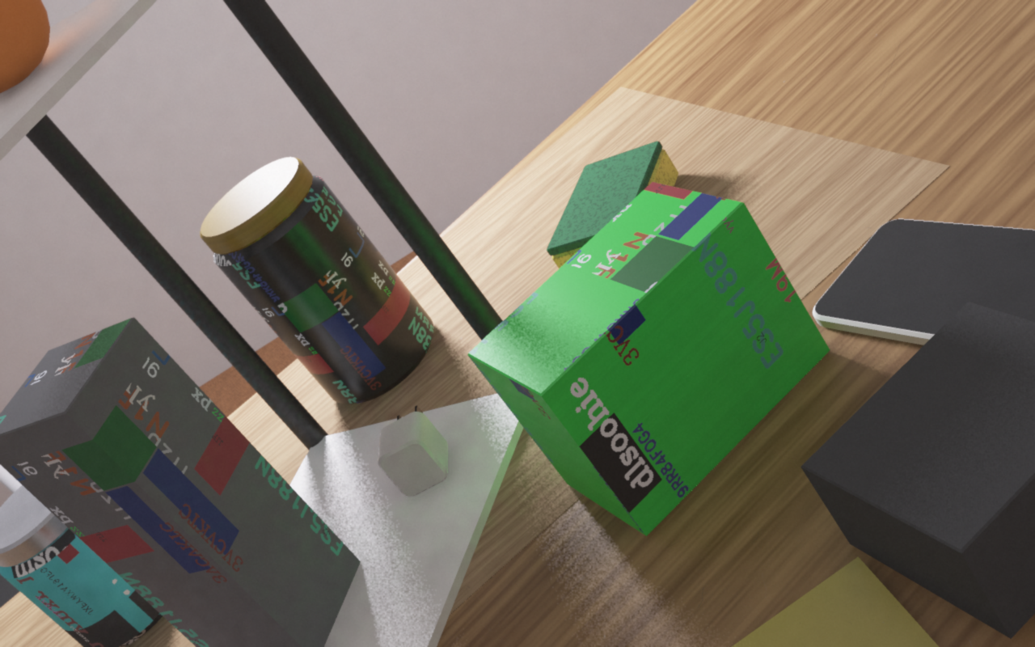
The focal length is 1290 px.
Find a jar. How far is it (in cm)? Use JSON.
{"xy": [318, 281], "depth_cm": 81.2}
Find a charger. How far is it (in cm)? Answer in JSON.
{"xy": [413, 454], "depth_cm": 72.0}
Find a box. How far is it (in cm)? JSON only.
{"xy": [947, 468], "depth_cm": 47.1}
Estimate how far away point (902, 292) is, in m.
0.629
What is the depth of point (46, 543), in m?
0.756
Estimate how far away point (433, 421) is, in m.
0.788
